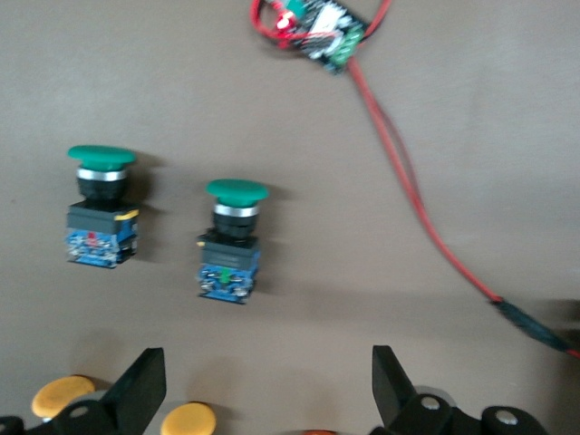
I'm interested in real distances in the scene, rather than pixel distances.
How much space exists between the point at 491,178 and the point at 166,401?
0.978ft

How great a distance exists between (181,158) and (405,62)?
0.16 m

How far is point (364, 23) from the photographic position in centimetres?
21.2

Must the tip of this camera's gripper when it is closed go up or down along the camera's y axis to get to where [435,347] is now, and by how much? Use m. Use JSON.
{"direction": "down", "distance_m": 0.031}

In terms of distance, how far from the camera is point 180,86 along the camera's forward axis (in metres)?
0.23

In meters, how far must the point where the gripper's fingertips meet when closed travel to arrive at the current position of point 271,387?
0.13

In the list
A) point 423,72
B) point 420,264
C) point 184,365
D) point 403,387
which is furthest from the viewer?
point 184,365

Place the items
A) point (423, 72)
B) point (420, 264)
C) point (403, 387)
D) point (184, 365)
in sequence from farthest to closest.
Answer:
point (184, 365)
point (420, 264)
point (423, 72)
point (403, 387)

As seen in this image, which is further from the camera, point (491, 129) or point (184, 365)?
point (184, 365)

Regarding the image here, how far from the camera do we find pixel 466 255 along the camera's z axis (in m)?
0.24

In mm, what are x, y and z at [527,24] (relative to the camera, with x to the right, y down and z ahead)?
(142, -119, 210)

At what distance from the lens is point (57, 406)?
258 mm

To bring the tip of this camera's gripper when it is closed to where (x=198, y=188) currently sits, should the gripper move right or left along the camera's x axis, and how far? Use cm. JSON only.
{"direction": "left", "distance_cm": 5.6}

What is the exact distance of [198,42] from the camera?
0.23 metres

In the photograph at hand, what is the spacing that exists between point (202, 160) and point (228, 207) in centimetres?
4.8

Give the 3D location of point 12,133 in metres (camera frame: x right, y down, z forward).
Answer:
(-0.200, -0.063, 0.248)

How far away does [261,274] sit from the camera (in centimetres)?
25.6

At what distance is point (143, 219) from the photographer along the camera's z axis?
0.26m

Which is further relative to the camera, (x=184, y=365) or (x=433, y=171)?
(x=184, y=365)

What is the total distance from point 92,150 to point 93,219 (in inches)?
1.73

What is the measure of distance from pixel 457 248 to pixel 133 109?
9.52 inches

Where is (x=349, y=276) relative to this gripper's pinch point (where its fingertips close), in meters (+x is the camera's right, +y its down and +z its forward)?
(0.051, -0.023, 0.087)

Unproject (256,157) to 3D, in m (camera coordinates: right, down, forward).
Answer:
(-0.025, -0.044, 0.239)

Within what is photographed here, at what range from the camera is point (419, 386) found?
26.5 cm

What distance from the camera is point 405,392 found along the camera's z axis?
0.11 meters

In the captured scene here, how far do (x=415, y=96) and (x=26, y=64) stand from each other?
26.1cm
